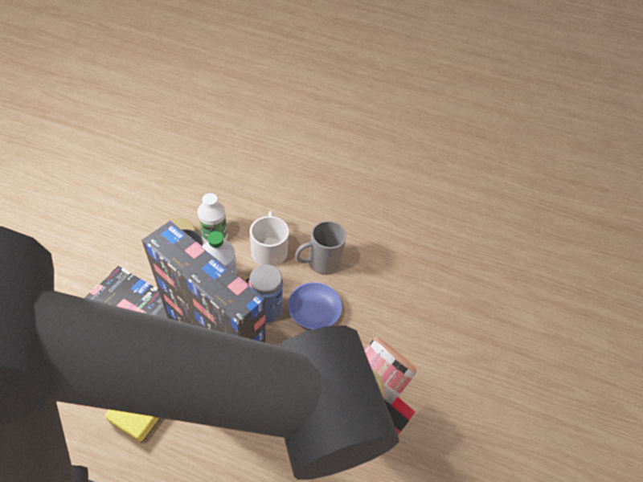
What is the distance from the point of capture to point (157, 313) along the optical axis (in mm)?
994

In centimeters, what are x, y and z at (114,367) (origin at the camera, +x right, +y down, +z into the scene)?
(-13.7, 8.4, 32.2)

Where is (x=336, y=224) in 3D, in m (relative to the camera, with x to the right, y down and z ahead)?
(0.033, -0.036, 1.064)

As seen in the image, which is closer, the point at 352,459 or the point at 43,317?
the point at 43,317

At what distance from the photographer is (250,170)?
1282 mm

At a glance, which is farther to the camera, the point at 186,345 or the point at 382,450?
the point at 382,450

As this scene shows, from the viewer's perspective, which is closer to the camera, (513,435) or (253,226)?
(513,435)

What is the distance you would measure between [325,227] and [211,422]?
73.9 cm

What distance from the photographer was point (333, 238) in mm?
1102

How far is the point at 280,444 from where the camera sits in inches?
34.18

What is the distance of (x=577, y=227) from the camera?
1.256 metres

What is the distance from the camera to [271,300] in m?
0.942

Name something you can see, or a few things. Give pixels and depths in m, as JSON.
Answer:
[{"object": "mug", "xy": [321, 255], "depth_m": 1.041}, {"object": "jar", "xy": [268, 289], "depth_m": 0.916}, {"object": "bottle", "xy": [212, 217], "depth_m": 1.051}]

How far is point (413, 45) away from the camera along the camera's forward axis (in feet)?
5.694

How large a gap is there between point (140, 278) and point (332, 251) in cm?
41.6

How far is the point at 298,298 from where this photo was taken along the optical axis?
104.6cm

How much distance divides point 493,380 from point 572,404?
15.8cm

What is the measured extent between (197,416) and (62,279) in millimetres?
821
